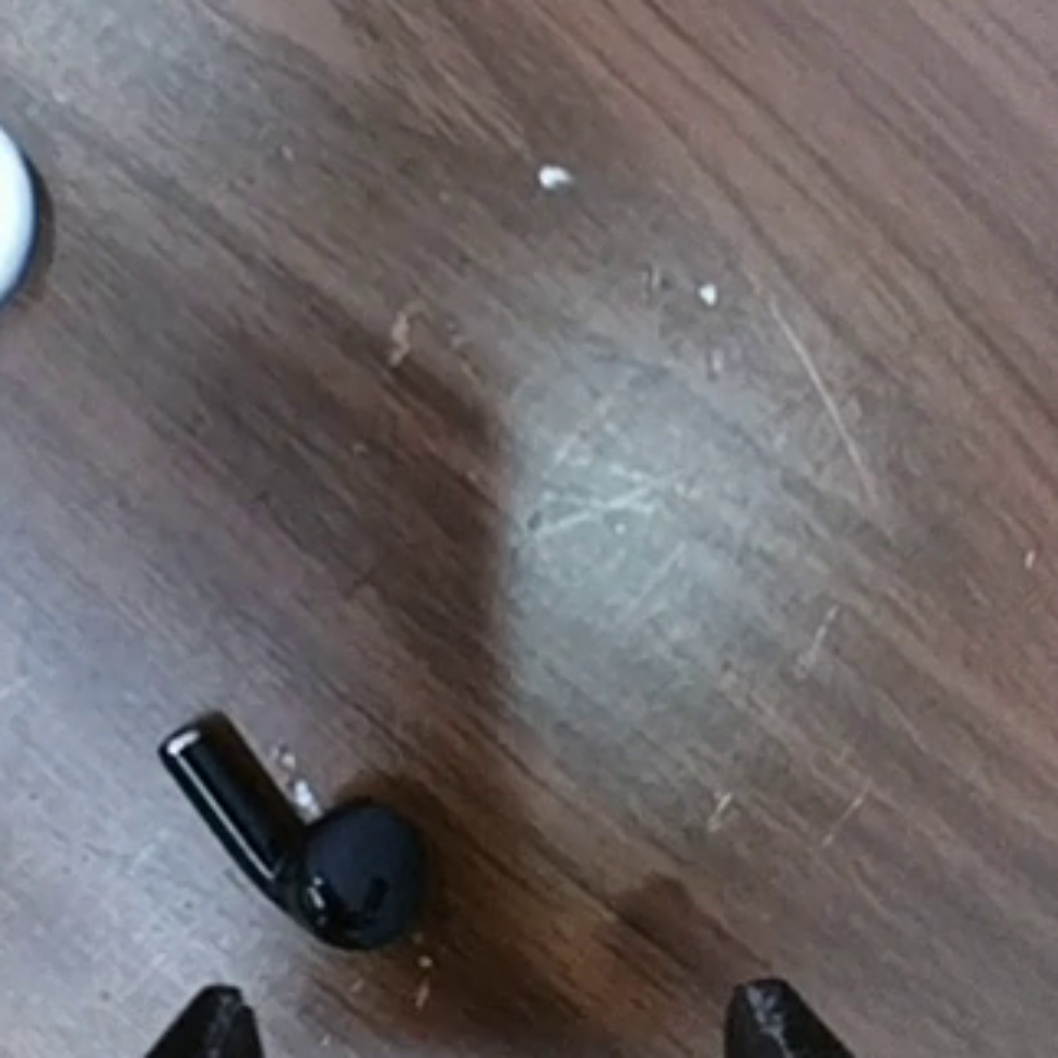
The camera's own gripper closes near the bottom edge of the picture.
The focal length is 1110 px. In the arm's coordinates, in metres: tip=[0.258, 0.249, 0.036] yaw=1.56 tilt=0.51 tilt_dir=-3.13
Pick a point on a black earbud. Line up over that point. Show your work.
Black earbud: pixel (345, 872)
Going straight down, the gripper lands at: (494, 947)
Error right in the image ≈ -0.015 m
Error up in the image ≈ 0.011 m
Image right, in the arm's axes = (cos(yaw), sin(yaw)) = (cos(1.56), sin(1.56)) = (0.011, 1.000)
Image up, in the arm's axes = (-sin(yaw), cos(yaw)) = (-1.000, 0.011)
Move = error right × image right + error up × image up = -0.015 × (0.011, 1.000) + 0.011 × (-1.000, 0.011) = (-0.011, -0.015) m
New position = tip + move = (0.258, 0.249) + (-0.011, -0.015) = (0.247, 0.234) m
Length of the move = √((-0.011)² + (-0.015)²) = 0.019 m
Already lined up (within 0.02 m)? 0.019 < 0.02, so yes
